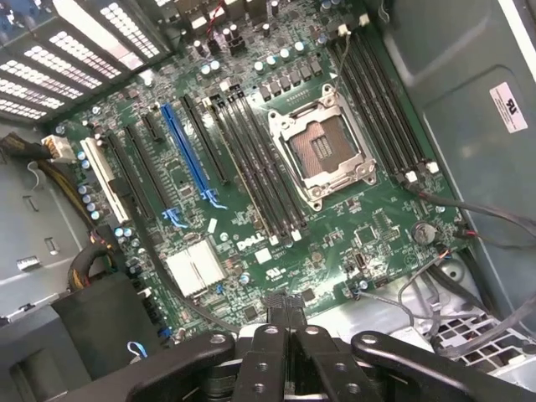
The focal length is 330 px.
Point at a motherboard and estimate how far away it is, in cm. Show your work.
Pixel: (263, 148)
Edges: (116, 236), (411, 103)
Size in pixels = √((411 − 116)² + (236 − 103)²) = 324 px
True size ≈ 30.6 cm
Depth = focal length × true size / size in pixels = 330 × 30.6 / 324 = 31.2 cm
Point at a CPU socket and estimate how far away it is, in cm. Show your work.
Pixel: (319, 141)
Edges: (302, 106), (342, 187)
Size in pixels = √((342 − 302)² + (187 − 106)²) = 90 px
True size ≈ 8.4 cm
Depth = focal length × true size / size in pixels = 330 × 8.4 / 90 = 30.8 cm
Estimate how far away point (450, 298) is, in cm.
33.1
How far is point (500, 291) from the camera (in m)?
0.309
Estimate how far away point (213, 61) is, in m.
0.304
